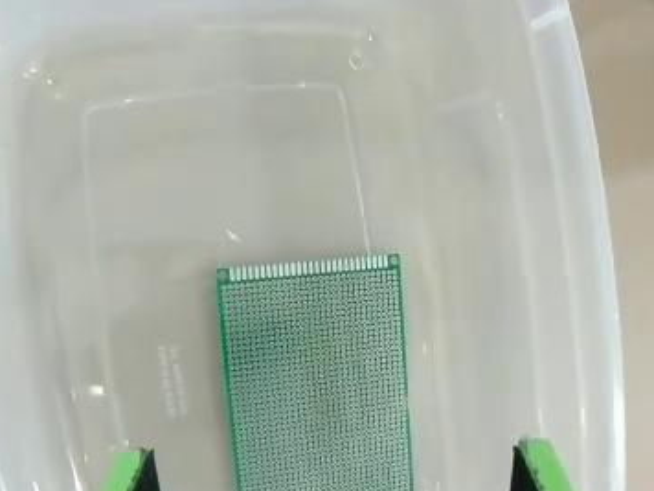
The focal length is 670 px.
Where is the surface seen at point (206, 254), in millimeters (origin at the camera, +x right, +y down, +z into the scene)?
(-49, 4, 267)

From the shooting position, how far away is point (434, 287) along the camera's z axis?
11.46 inches

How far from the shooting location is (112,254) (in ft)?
0.845

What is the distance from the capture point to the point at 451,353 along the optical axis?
0.963ft

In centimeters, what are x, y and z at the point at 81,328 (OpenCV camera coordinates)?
(-9.9, 3.3, 25.4)

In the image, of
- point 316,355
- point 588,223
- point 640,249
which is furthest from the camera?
point 640,249

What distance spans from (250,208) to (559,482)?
0.183 m

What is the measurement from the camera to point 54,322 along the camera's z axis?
9.89 inches

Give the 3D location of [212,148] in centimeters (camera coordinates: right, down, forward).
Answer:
(-4.7, -4.0, 26.8)

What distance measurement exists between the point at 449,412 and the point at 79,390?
6.41 inches

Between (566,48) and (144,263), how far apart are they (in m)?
0.178

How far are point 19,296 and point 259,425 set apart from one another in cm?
11.3

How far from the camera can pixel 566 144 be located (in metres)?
0.201

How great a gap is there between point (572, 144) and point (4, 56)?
8.53 inches

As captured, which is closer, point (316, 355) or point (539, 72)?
point (539, 72)

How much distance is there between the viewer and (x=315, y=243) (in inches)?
10.96

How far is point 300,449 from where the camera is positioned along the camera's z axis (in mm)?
274

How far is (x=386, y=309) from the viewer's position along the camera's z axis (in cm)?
28.3

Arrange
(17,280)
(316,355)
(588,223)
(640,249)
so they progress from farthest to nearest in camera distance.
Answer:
(640,249), (316,355), (17,280), (588,223)

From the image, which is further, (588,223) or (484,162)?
(484,162)

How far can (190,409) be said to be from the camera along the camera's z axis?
0.870ft

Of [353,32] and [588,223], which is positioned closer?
[588,223]

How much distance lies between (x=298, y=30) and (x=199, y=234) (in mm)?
96
